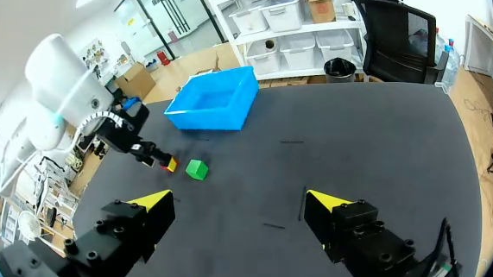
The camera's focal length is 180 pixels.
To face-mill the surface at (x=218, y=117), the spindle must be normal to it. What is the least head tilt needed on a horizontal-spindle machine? 2 degrees
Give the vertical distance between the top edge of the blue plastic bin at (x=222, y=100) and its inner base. 0.069 m
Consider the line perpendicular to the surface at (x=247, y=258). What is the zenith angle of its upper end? 0 degrees
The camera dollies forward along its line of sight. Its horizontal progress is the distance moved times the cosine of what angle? 45 degrees
